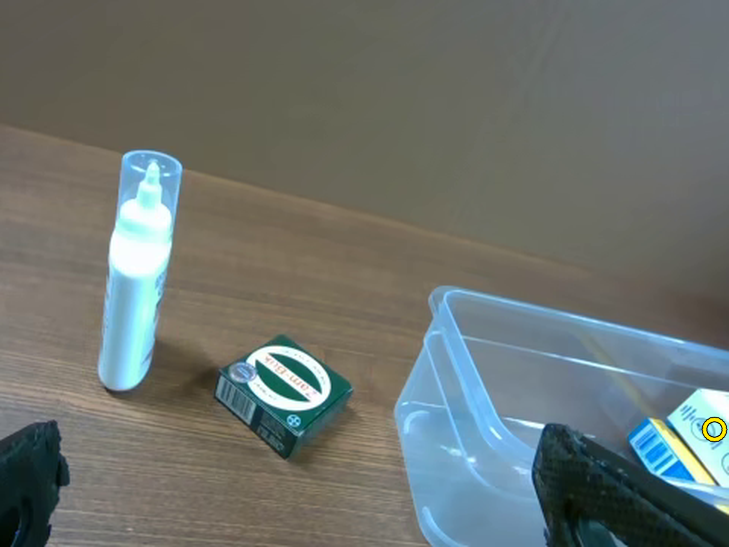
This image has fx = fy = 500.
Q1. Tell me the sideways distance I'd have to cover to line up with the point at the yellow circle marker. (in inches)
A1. right 10.8 inches

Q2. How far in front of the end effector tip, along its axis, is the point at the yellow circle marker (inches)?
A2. 7.0 inches

